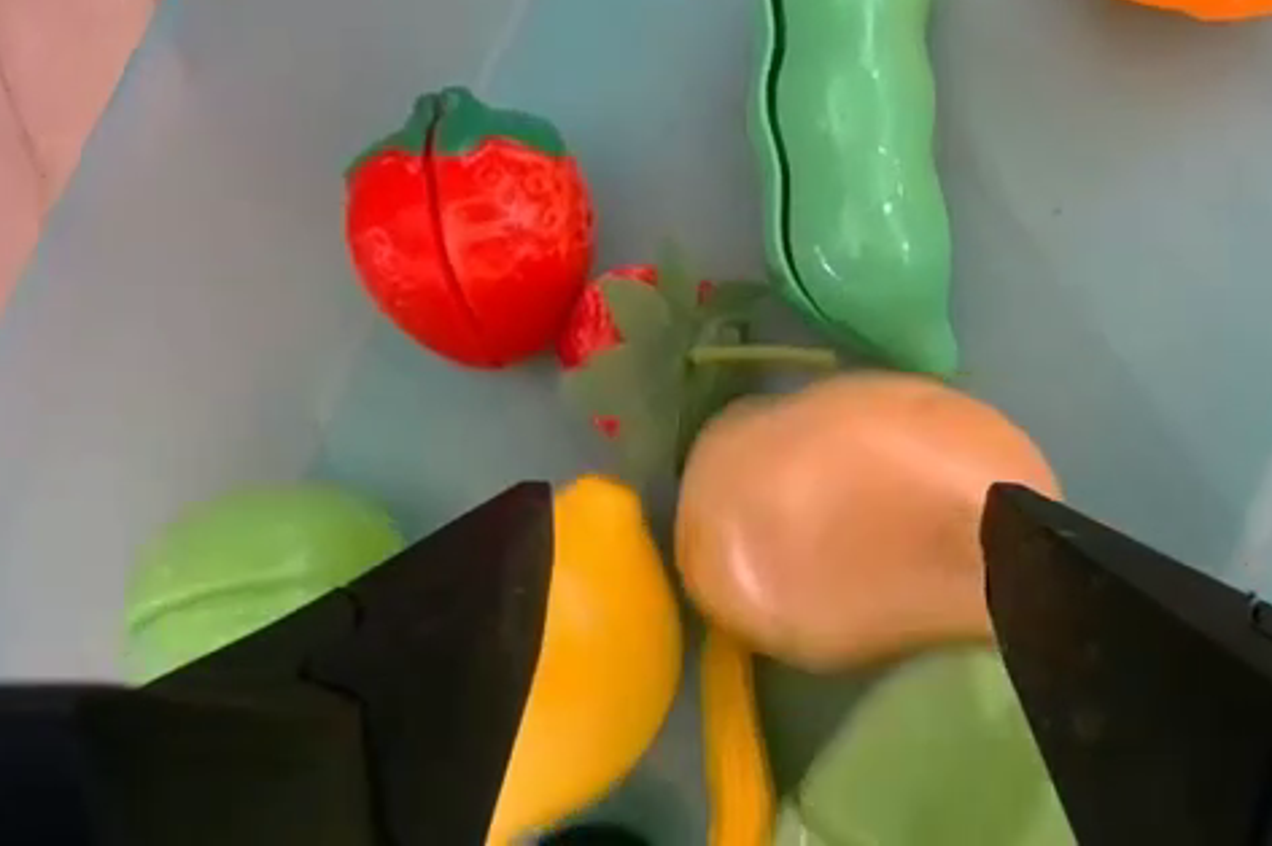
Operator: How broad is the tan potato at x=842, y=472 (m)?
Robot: 0.039
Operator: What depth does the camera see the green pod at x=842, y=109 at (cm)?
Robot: 13.9
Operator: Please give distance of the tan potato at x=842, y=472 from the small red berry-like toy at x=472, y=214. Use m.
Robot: 0.071
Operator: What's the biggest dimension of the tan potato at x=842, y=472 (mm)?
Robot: 55
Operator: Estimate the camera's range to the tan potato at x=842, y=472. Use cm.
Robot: 12.2
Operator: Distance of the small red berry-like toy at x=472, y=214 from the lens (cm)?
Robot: 14.0
